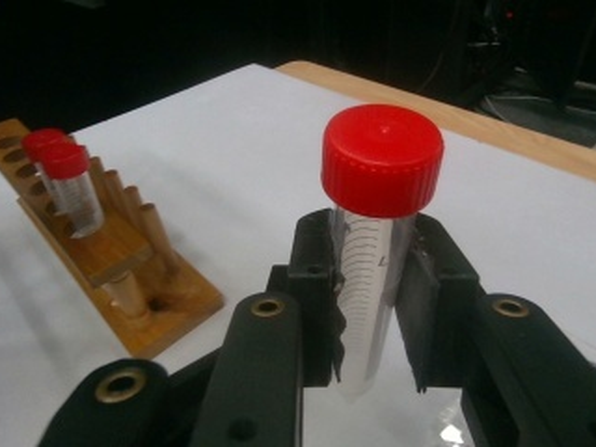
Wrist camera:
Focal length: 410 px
Set the gripper width for the red cap seen at column 382, row 140: how wide is it? Reply in plain English.
The real-world width of the red cap seen at column 382, row 140 is close to 0.7 inches.
what is distance of the short red-capped tube seen at column 64, row 155 to the camera
Reply in plain English.
In camera coordinates, the short red-capped tube seen at column 64, row 155 has a depth of 8.1 inches.
So how far away from us is the red cap seen at column 382, row 140 in this picture? Reply in plain English.
Measured from the camera, the red cap seen at column 382, row 140 is 2.4 inches away.
